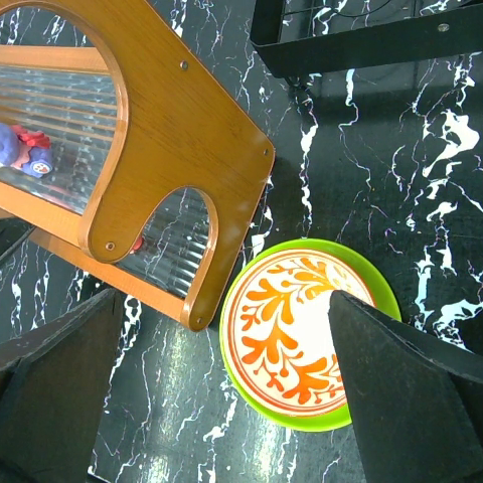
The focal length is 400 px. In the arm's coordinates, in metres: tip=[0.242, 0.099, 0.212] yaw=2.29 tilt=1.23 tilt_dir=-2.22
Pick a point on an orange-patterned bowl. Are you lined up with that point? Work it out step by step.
Orange-patterned bowl: pixel (277, 346)
Where the gripper would land, going straight down: (350, 334)
Gap right in the picture ~ -0.053 m
Gap up in the picture ~ -0.009 m
Picture right, in the arm's axes = (cos(yaw), sin(yaw)) = (cos(2.29), sin(2.29)) = (-0.659, 0.752)
Picture up, in the arm's axes = (-sin(yaw), cos(yaw)) = (-0.752, -0.659)
Move = gap right * picture right + gap up * picture up = -0.053 * (-0.659, 0.752) + (-0.009) * (-0.752, -0.659) = (0.042, -0.034) m
New position = tip + move = (0.242, 0.099) + (0.042, -0.034) = (0.284, 0.065) m
Length of the move = sqrt(0.042**2 + (-0.034)**2) = 0.054 m
Lined up (within 0.02 m)? 0.054 >= 0.02, so no
